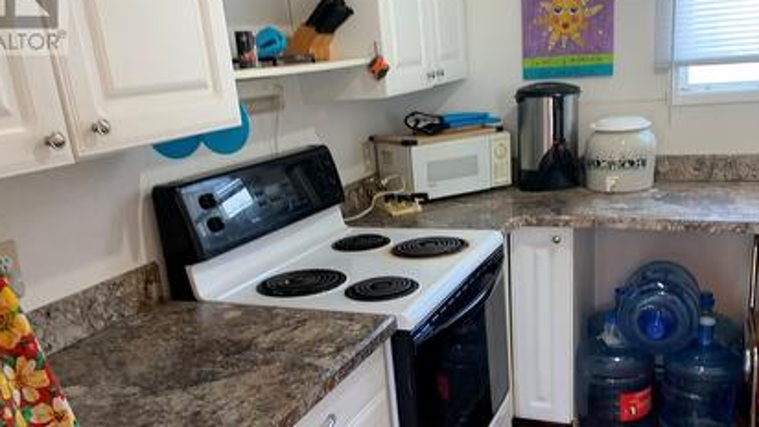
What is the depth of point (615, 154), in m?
2.443
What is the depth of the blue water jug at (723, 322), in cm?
256.4
